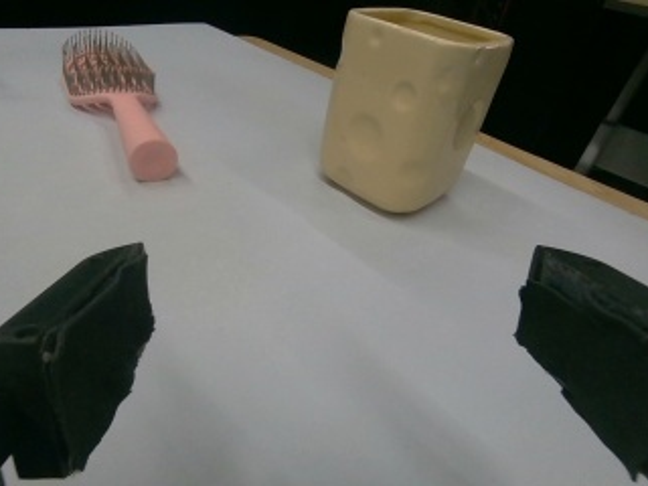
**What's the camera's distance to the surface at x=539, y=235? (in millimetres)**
about 317 mm

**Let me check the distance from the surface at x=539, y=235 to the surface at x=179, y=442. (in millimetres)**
about 271 mm

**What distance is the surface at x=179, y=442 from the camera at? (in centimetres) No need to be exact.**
about 15 cm

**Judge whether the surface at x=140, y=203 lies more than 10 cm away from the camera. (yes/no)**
yes

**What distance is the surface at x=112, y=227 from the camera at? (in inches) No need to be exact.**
about 9 in

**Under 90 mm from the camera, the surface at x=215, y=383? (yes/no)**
no

